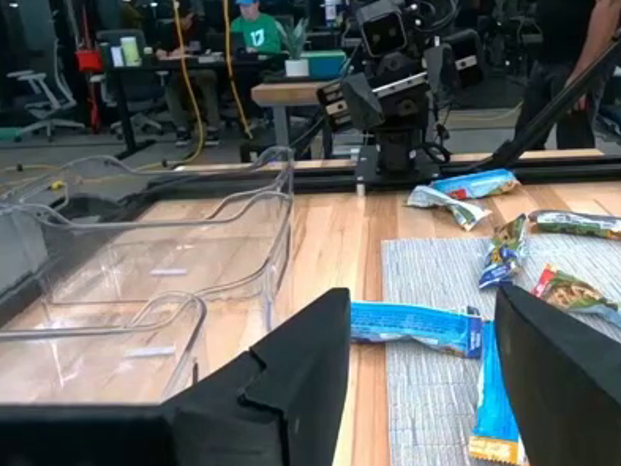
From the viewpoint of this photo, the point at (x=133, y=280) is 55.5 centimetres away.
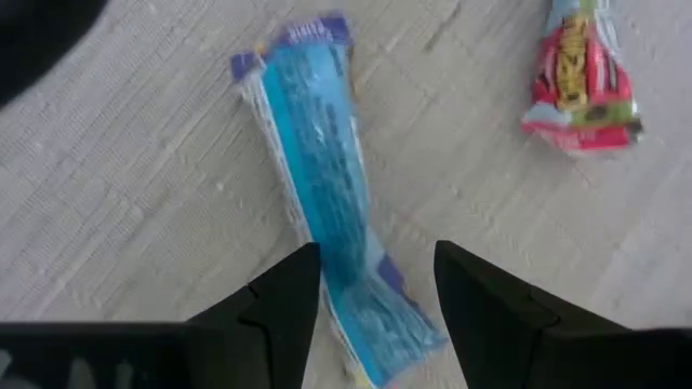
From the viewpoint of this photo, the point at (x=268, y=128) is 10.8 centimetres away.
